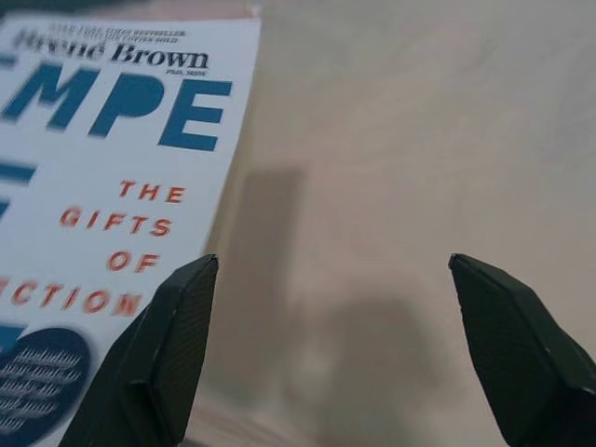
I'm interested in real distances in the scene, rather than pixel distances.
As the crow flies, the spot at <411, 166> to the spot at <294, 326> is 0.166 metres.
Measured from the camera, the spot at <530, 408> is 0.072 metres away.
The range from the camera to the spot at <311, 172> is 0.368 metres.
Straight-line distance, the spot at <311, 172> to the spot at <530, 408>: 0.309 metres.
How much farther the spot at <315, 161> is than the spot at <294, 326> from the camera: 0.086 metres.
Of the spot at <411, 166> and the spot at <358, 432>, the camera is farther from the spot at <411, 166>.
The spot at <297, 374> is at a depth of 0.268 metres.
